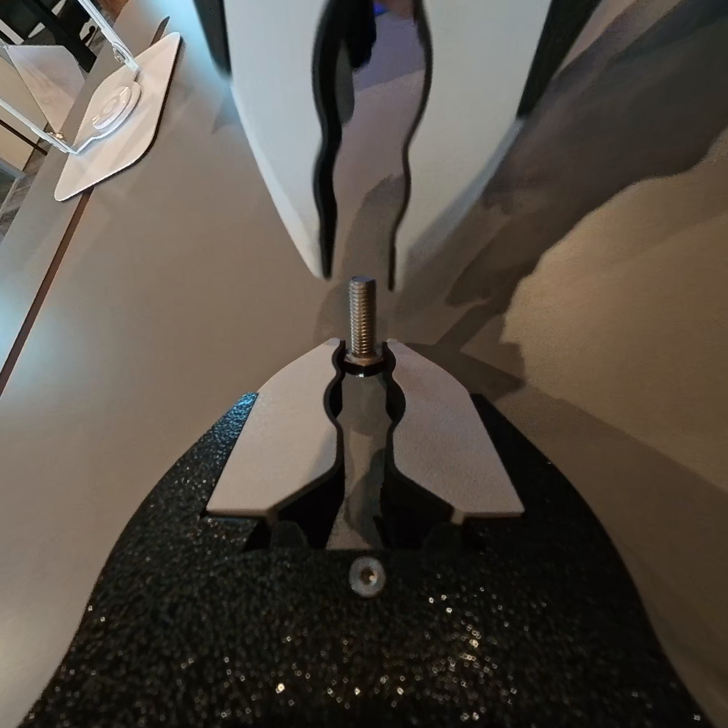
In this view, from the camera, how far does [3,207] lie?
2.698 metres

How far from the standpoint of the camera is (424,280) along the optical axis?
6.19 inches

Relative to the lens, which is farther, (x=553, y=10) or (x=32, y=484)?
(x=32, y=484)

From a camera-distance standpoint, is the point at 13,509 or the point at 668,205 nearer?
the point at 668,205

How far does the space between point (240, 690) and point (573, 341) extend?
14.1 cm

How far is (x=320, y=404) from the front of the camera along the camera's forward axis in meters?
0.090

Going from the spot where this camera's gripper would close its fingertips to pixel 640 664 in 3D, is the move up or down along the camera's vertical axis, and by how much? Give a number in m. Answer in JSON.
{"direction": "down", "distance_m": 0.053}

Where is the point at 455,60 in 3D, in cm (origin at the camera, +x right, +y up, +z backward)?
(2.0, 6.6, -6.7)

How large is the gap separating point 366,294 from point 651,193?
0.433ft

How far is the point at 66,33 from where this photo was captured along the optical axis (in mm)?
1576

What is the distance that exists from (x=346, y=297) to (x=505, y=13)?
0.121 m

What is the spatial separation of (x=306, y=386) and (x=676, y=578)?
128 millimetres

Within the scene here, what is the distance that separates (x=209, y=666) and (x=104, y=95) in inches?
25.06

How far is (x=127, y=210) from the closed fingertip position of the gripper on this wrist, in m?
0.313

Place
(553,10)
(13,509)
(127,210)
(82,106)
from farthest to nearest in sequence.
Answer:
(82,106)
(127,210)
(13,509)
(553,10)

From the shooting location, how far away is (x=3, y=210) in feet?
8.726

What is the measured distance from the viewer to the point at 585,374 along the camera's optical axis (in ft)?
0.389

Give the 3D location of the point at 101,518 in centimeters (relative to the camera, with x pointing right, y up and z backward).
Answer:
(-16.2, -9.5, -18.8)

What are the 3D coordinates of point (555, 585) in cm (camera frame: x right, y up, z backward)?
(3.3, -3.8, -5.2)

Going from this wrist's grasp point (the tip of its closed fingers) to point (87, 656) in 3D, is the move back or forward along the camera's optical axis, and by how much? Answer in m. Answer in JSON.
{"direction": "back", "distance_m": 0.100}

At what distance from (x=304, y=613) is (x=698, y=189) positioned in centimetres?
19.7

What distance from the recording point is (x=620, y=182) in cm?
13.6

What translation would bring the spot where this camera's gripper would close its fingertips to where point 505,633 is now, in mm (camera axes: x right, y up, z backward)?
(20, -48, 100)

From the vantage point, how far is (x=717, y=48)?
0.452ft

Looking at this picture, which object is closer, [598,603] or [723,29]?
[598,603]

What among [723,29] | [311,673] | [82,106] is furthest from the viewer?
[82,106]

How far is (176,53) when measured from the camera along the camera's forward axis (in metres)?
0.368
